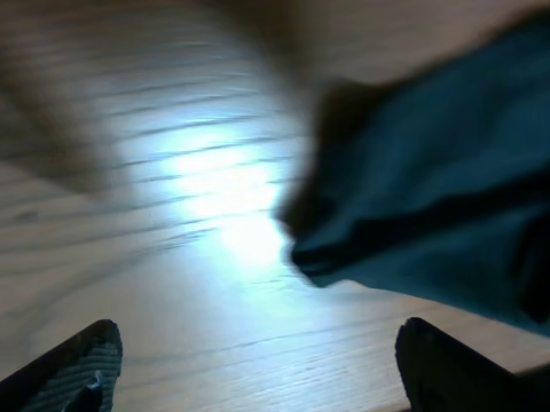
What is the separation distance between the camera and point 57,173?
0.105 metres

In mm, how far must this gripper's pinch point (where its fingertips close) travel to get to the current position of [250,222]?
47

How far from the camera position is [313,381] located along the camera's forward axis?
0.207m

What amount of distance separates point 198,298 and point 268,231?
0.133 ft

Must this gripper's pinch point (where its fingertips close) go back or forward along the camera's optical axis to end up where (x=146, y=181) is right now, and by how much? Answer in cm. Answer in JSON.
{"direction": "forward", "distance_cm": 1.9}

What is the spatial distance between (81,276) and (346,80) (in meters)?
0.110

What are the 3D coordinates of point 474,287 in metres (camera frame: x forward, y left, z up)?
(0.175, -0.092, -0.038)

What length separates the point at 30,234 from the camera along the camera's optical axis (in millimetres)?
113

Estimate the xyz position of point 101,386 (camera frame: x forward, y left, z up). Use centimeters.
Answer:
(8.4, 4.0, -4.2)

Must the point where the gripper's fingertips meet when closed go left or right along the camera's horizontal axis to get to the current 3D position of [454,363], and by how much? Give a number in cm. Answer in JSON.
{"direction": "right", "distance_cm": 3.9}

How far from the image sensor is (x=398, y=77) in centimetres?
11.6

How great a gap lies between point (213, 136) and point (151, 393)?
13.5 cm

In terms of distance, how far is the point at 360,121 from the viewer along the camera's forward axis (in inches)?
4.77

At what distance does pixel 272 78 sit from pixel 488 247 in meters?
0.125

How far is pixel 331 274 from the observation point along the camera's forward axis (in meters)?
0.145

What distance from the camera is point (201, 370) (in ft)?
0.575

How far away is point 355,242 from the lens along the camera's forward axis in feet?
0.474

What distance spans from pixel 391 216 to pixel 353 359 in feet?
0.332

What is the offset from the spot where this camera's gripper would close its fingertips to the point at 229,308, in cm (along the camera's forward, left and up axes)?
(6.0, 1.4, -0.9)

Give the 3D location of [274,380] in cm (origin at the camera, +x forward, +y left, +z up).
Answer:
(19.6, 0.0, -9.2)

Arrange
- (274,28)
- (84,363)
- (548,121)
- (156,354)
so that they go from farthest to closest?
(156,354) → (548,121) → (274,28) → (84,363)

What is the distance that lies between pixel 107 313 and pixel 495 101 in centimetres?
15.8

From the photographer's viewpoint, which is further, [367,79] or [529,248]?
[529,248]

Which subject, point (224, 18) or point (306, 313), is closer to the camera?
point (224, 18)

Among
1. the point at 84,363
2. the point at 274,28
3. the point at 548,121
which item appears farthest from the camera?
the point at 548,121

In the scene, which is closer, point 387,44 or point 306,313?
point 387,44

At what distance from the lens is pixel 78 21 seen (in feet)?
0.283
